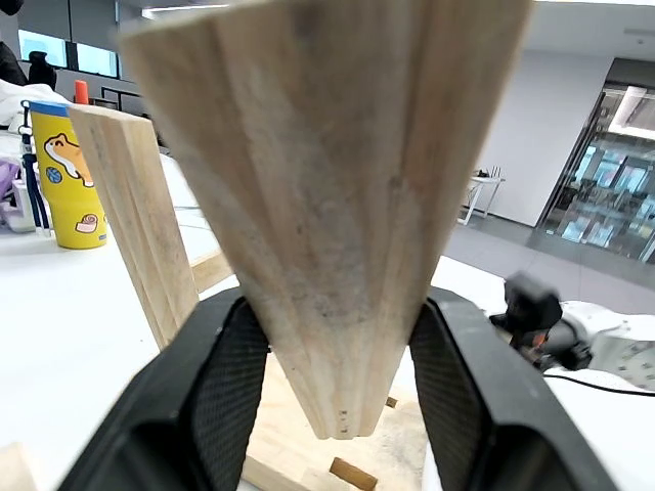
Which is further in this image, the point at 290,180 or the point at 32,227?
the point at 32,227

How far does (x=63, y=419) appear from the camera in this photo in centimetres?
24.5

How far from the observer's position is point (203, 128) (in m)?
0.045

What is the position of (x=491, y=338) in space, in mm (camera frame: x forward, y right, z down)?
(62, 32, 14)

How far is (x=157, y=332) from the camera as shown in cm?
21.2

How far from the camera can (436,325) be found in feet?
0.224

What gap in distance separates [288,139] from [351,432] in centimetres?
13.1

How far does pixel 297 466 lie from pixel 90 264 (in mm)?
432

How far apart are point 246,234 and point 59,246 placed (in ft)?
1.966

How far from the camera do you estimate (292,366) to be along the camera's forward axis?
0.312 feet

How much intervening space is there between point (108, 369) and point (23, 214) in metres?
0.394

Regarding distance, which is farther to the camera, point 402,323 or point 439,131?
point 402,323

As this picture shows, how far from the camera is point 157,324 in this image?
0.678 ft

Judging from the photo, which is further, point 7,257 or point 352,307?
point 7,257

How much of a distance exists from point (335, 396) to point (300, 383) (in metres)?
0.013

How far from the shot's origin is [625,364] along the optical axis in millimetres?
329

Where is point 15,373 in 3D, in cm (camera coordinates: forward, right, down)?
(27.3, -28.4, 9.5)

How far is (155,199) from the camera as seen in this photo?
15.8 cm

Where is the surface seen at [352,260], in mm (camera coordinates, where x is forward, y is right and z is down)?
(60, 4, -1)

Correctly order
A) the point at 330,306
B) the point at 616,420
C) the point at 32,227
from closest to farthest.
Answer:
the point at 330,306 → the point at 616,420 → the point at 32,227

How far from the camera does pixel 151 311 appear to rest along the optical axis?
201mm

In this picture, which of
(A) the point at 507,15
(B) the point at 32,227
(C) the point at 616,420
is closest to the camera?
(A) the point at 507,15

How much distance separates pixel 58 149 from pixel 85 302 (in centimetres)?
22.1
